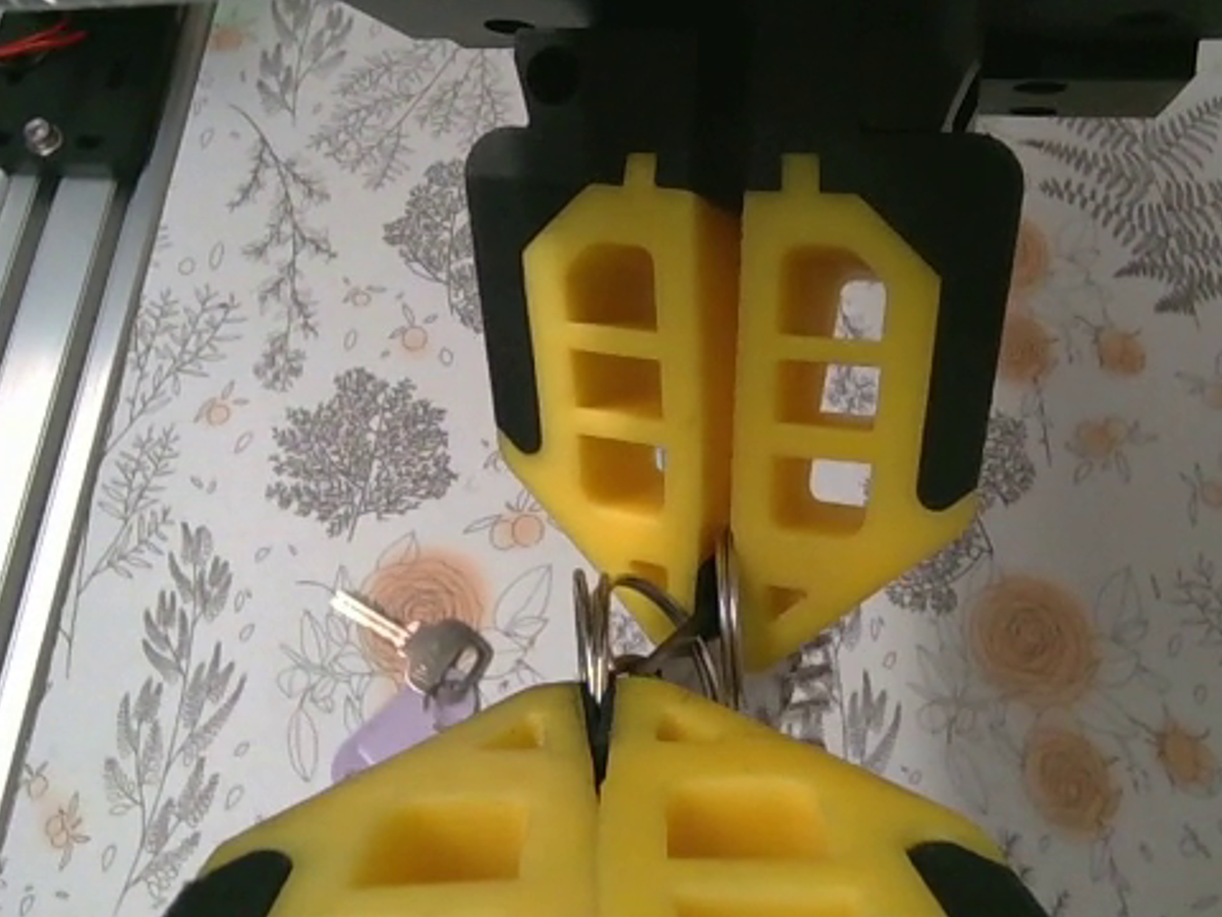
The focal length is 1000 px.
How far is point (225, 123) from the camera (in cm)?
39.7
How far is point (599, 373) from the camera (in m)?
0.119
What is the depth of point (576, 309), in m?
0.115
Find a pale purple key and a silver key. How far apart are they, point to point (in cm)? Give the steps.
Pale purple key: pixel (408, 719), depth ≈ 29.9 cm
Silver key: pixel (449, 655), depth ≈ 30.8 cm
Gap in the image plane ≈ 2.0 cm
Depth gap = 30.8 - 29.9 = 0.9 cm
Total distance = sqrt(gap in the image plane^2 + depth gap^2) = sqrt(2.0^2 + 0.9^2) = 2.2 cm
